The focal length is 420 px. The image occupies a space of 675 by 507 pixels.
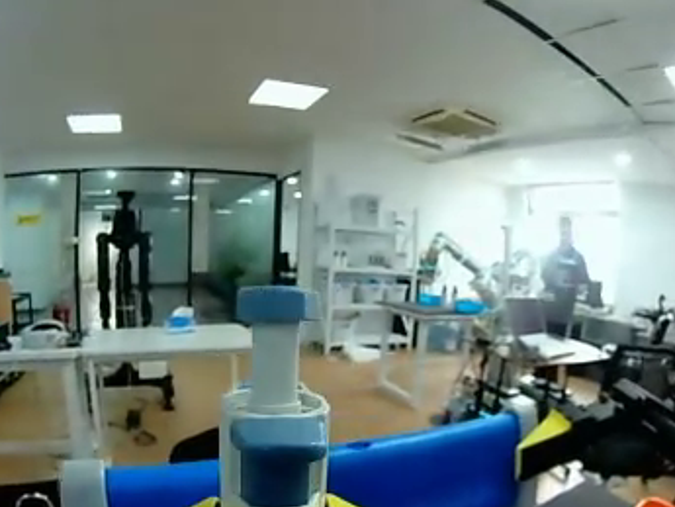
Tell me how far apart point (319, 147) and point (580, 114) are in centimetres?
293.6

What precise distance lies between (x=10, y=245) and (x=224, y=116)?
341.9cm

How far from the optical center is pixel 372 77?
10.620 ft

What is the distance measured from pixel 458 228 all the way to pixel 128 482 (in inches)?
228.01

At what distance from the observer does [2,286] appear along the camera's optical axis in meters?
2.532

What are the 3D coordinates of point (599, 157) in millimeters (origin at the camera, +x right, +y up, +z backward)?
(2933, 1223, -3907)

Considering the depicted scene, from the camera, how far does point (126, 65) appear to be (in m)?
2.773

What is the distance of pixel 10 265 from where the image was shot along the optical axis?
439.2 centimetres

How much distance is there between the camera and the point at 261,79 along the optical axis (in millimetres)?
3334

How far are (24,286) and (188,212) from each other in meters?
2.562

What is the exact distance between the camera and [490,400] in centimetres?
233.8

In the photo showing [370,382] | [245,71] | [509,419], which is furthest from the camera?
[370,382]

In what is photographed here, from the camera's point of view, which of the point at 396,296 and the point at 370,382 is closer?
the point at 370,382

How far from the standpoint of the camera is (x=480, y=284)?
274.8cm

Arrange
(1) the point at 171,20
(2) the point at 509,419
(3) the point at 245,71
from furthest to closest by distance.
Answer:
(3) the point at 245,71, (1) the point at 171,20, (2) the point at 509,419

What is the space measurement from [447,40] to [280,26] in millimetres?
1070

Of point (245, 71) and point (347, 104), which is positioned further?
point (347, 104)

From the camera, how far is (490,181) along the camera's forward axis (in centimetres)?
594.7

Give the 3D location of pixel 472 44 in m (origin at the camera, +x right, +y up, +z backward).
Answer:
(0.945, 1.450, -2.468)

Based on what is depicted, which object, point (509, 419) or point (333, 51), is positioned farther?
point (333, 51)

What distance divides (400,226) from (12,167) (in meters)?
5.302

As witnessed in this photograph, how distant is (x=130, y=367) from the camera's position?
2710 millimetres

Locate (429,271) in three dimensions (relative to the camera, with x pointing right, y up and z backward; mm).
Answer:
(668, -110, -2979)
